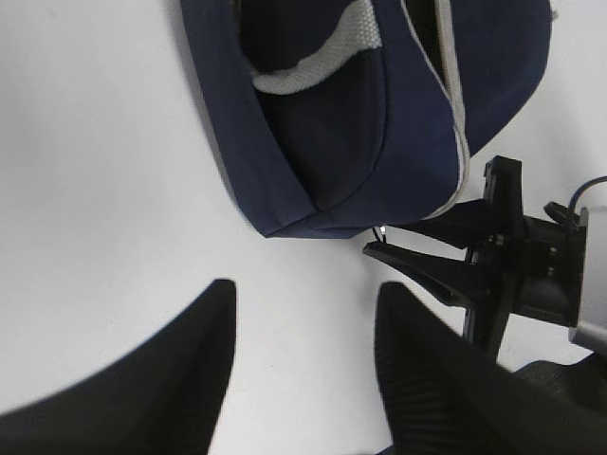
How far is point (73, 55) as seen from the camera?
1.162 ft

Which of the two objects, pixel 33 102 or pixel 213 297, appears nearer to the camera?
pixel 213 297

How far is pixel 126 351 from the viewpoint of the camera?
33.7cm

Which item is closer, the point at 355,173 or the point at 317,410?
the point at 355,173

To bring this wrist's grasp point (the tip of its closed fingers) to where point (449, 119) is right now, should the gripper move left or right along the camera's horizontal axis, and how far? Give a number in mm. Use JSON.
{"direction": "right", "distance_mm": 57}

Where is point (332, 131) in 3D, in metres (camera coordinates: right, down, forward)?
(0.014, -0.038, 0.221)

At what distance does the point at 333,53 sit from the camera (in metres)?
0.196

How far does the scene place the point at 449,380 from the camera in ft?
0.248

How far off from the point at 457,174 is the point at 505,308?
0.114 meters

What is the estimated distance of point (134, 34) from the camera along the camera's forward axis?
37.3cm

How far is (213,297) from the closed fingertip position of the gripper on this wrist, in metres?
0.029

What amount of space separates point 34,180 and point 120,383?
310mm

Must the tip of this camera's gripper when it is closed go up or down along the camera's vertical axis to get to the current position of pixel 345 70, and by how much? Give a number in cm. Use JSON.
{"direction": "up", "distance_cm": 9.0}

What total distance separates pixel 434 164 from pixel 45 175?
275mm

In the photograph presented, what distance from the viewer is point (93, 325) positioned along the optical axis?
33.2cm

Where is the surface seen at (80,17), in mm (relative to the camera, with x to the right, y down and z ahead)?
(-171, -149, 360)

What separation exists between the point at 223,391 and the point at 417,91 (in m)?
0.133

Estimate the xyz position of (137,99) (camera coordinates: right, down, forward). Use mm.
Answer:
(-130, -88, 367)

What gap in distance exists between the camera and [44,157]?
336mm

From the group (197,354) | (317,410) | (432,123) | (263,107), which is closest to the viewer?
(197,354)

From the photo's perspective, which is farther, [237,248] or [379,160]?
[237,248]

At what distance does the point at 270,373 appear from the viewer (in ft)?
1.223

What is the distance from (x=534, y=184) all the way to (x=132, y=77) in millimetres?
416

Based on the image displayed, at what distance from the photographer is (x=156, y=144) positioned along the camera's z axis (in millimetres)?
367

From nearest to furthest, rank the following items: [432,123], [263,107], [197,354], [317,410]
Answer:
[197,354] → [432,123] → [263,107] → [317,410]

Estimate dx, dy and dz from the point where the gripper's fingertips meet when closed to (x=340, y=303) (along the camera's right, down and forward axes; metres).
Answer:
(0.029, 0.048, 0.284)

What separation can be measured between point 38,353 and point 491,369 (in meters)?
0.324
